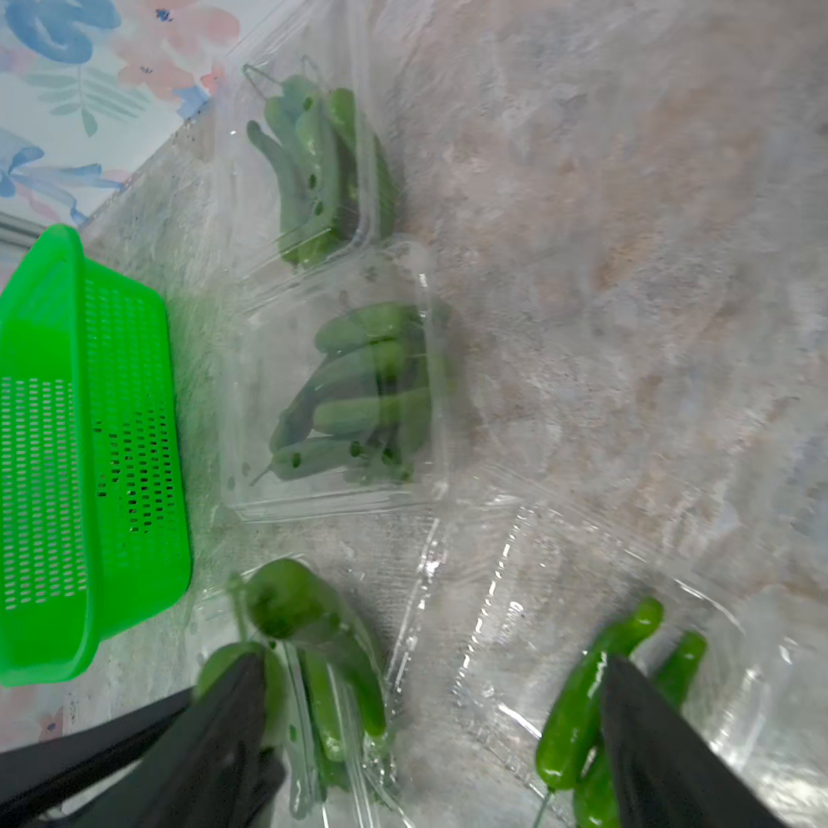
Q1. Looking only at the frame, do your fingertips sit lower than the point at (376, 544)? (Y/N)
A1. Y.

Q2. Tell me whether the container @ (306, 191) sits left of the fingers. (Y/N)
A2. Y

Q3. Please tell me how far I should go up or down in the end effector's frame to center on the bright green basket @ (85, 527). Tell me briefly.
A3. You'd move 5.5 inches down.

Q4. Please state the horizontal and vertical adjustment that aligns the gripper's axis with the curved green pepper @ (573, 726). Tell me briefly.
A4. I'd say 2.4 inches right and 5.2 inches down.

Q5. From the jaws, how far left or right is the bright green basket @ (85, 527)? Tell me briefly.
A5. For the bright green basket @ (85, 527): 10.5 inches left.

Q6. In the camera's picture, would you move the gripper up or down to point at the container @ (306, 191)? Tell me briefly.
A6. Up, in its own frame.

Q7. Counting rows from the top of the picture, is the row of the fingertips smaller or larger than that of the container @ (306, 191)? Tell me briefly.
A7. The row number is larger for the fingertips.

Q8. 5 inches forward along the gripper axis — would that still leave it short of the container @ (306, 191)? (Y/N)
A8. Y

